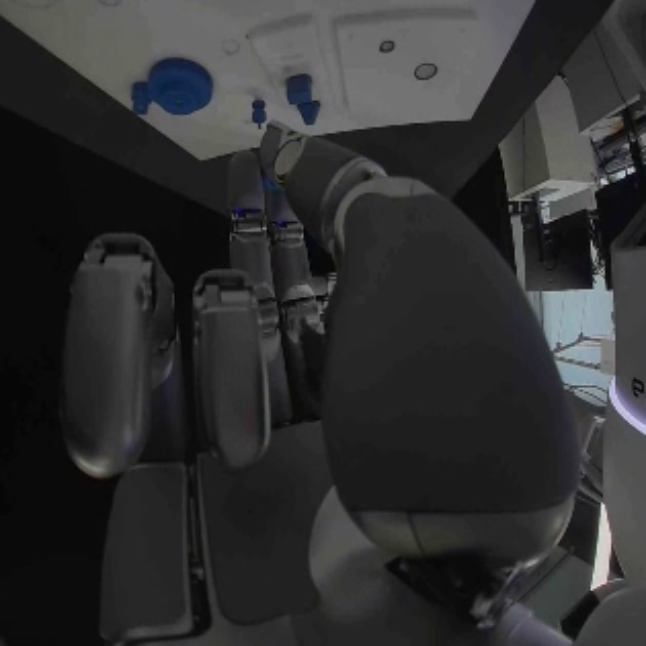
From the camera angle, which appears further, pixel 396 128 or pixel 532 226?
pixel 532 226

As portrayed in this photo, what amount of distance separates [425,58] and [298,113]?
14.6 cm

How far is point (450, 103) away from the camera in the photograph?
0.816 ft

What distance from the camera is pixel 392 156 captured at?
0.39 meters

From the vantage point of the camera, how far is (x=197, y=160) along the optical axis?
35.4 centimetres

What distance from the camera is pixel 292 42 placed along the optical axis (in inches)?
6.49

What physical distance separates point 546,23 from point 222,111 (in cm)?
32.8

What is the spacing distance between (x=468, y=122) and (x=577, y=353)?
3799 millimetres

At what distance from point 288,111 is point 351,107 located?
0.07 meters

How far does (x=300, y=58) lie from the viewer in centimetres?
18.3

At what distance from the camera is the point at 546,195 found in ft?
4.40

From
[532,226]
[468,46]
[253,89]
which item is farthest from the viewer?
[532,226]

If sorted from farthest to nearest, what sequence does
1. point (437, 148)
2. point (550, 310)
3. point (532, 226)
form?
point (550, 310), point (532, 226), point (437, 148)

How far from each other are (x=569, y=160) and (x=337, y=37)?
1.68m

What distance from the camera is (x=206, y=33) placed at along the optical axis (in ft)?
0.48

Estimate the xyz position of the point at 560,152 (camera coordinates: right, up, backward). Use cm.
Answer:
(130.0, 67.6, -102.4)

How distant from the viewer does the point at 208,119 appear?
25.9cm

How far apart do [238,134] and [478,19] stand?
281 millimetres

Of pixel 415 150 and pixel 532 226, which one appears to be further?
pixel 532 226

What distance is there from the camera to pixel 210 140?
11.89 inches

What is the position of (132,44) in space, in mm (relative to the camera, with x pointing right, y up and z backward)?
(-154, 162, -137)

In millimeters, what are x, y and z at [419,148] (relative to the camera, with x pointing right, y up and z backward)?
(148, 210, -368)

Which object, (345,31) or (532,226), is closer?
(345,31)
